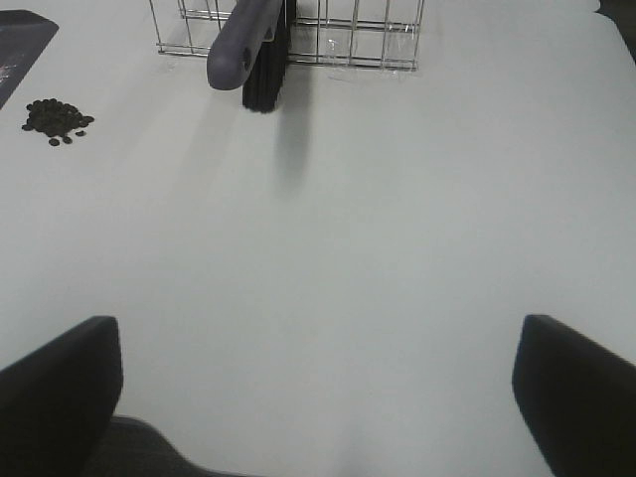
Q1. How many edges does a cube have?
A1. A cube has twelve edges.

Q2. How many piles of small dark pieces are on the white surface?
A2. One pile

Q3. The surface at (299, 223): less than 30 centimeters from camera? Write 1 for yes and 0 for no.
A3. 0

Q4. Quick one: the spot located at (249, 41) or the beans located at (55, 119), which is farther out from the camera?
A4. The beans

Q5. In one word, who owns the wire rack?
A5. Unknown

Q6. Quick check: how far is the beans located at (55, 119) from the spot located at (249, 41), in centimeters? A rough figure will do.
A6. ~26 centimeters

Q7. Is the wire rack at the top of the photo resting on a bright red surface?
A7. No, the surface there is white or pale grey, not bright red.

